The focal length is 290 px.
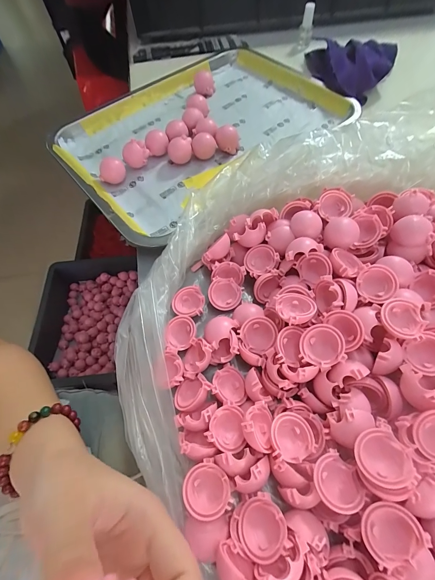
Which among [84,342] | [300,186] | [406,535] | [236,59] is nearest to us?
[406,535]

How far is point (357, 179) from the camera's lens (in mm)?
271

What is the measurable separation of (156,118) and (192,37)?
0.254m

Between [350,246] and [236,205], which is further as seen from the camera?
[236,205]

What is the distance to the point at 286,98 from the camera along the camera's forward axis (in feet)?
1.410

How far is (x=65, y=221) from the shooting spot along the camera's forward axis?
5.250 feet

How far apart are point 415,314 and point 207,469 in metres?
0.178

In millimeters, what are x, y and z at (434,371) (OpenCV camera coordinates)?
(146, 55, 196)

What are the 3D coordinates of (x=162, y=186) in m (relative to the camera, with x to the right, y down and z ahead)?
(-0.065, -0.124, 0.347)

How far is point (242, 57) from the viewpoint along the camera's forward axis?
476mm

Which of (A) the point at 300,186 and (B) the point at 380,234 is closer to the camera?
(B) the point at 380,234

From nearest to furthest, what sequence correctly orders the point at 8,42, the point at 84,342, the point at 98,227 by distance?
the point at 84,342, the point at 98,227, the point at 8,42

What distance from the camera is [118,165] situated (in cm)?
33.6

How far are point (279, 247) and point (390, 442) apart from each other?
0.168 meters

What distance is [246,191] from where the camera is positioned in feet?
0.895

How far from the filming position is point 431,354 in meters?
0.207

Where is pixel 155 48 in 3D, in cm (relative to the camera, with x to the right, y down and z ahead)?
(-10.7, -41.8, 50.5)

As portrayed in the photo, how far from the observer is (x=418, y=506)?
169 millimetres

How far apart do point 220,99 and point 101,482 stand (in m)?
0.483

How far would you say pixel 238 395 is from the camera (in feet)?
0.746

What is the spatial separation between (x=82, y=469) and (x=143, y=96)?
44.9 centimetres

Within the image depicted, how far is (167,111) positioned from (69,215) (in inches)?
54.44

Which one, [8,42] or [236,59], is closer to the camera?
[236,59]
